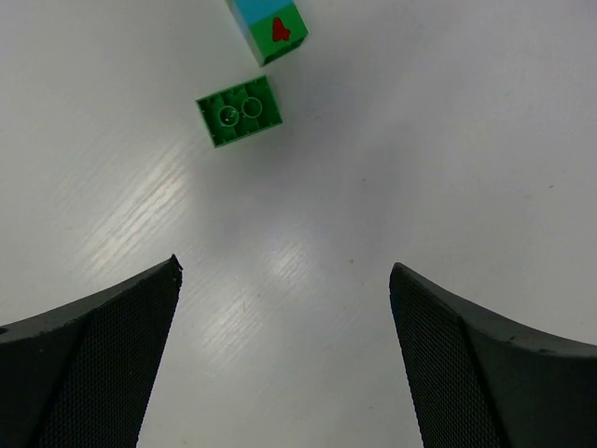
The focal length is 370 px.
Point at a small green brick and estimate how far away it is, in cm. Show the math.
Location: (241, 111)
Edge pixels: (206, 124), (274, 98)
Size in the image = sqrt((274 - 206)^2 + (124 - 98)^2) = 73 px
True size ≈ 4.7 cm
Depth = focal length * true size / size in the image = 370 * 4.7 / 73 = 23.8 cm
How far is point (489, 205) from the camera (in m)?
0.30
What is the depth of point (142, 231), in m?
0.26
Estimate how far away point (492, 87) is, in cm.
28.0
